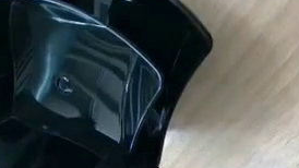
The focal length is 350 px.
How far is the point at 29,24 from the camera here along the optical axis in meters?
0.144

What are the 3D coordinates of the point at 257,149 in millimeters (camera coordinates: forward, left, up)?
(138, -40, -25)

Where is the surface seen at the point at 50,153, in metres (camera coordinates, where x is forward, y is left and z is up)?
(0.149, 0.043, -0.030)

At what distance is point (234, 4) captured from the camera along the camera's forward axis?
0.128 m

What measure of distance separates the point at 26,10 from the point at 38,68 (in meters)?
0.027

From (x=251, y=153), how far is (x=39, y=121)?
91mm

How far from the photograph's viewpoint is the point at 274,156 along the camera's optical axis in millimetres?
135

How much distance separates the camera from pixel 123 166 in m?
0.091

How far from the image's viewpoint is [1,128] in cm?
15.3

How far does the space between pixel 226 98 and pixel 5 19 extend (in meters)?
0.093

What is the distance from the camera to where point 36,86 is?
0.520 feet

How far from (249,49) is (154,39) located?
0.034m

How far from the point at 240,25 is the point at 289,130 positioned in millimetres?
40

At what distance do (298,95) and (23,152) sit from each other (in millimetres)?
110

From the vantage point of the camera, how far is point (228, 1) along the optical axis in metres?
0.129

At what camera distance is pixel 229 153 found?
0.144m

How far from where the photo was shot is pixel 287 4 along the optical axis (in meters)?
0.119

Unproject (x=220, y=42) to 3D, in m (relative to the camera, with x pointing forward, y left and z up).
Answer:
(0.135, -0.025, 0.015)
